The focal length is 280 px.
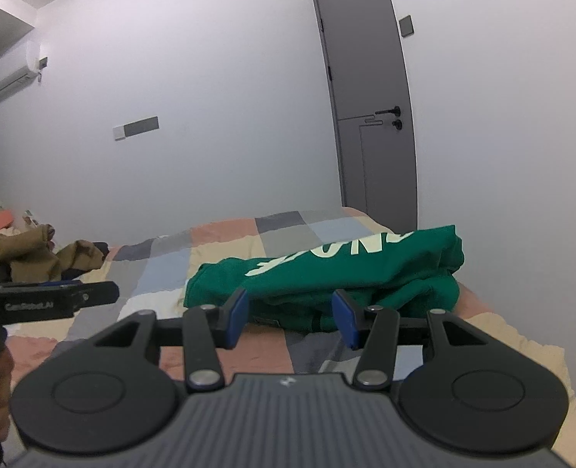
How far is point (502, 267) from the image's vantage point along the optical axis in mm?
825

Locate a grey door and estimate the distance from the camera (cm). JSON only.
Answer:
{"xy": [370, 104], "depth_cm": 152.9}

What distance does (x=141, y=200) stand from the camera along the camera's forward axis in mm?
1821

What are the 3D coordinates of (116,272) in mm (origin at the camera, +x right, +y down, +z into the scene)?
(-528, 121, 761)

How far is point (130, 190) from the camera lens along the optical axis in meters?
1.779

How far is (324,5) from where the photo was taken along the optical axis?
1.631m

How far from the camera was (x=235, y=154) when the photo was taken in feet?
6.290

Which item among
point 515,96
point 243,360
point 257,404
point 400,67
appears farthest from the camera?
point 400,67

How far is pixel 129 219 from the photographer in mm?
1832

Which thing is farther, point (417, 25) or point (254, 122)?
point (254, 122)

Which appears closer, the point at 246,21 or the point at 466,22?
the point at 466,22

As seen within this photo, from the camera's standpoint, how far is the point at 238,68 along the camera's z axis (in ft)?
5.728

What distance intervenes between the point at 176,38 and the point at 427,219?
1960 millimetres

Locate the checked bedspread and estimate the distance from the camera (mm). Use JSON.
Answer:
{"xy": [162, 266], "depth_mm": 762}

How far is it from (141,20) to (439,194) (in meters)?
2.203

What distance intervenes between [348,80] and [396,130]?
0.639 meters

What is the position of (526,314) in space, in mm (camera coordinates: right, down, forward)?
(831, 288, 714)

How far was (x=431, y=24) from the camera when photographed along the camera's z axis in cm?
86.0

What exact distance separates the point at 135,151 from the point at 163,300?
1534 millimetres
